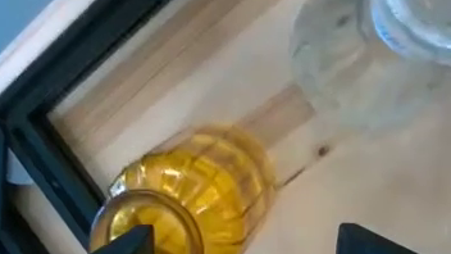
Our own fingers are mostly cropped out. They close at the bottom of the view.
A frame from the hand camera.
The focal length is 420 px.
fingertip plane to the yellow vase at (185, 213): 2.1 cm
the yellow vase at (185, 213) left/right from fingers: 1.9 cm left
